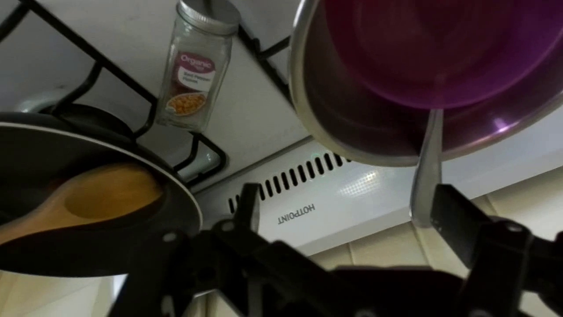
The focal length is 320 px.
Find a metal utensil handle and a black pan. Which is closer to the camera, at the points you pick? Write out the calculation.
Metal utensil handle: at (427, 171), depth ~ 21.3 cm
Black pan: at (65, 256), depth ~ 38.6 cm
Depths: 21.3 < 38.6
Closer: metal utensil handle
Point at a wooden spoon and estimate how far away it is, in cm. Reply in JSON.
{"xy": [110, 189], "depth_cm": 32.3}
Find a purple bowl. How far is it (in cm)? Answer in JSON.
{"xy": [431, 48], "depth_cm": 19.9}
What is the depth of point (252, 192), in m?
0.14
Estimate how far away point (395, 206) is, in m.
0.30
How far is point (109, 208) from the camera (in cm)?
33.8
